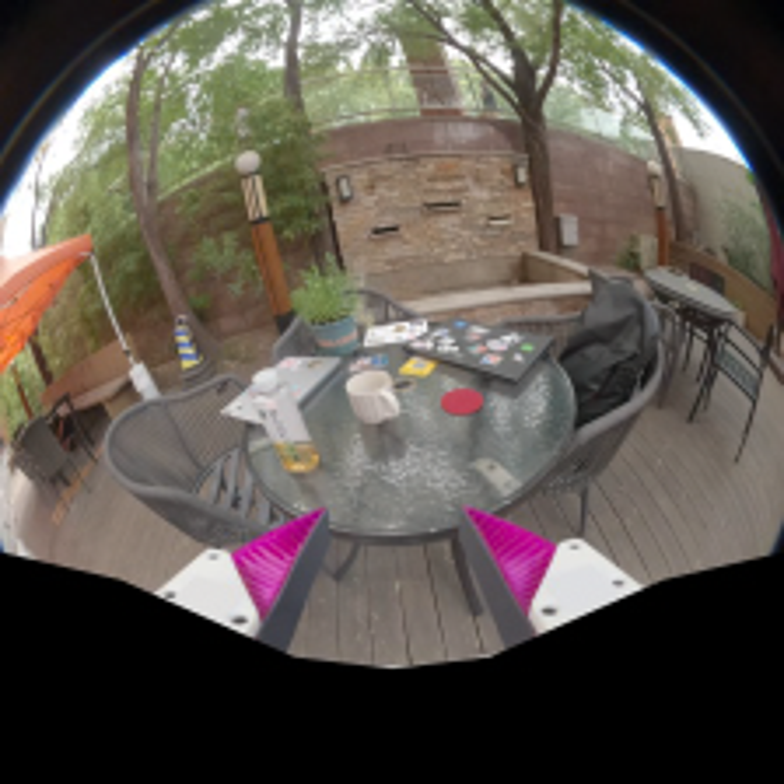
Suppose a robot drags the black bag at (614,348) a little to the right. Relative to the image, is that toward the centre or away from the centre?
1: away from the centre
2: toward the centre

1

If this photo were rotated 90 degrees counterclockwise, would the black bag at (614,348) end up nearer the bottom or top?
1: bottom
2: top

2

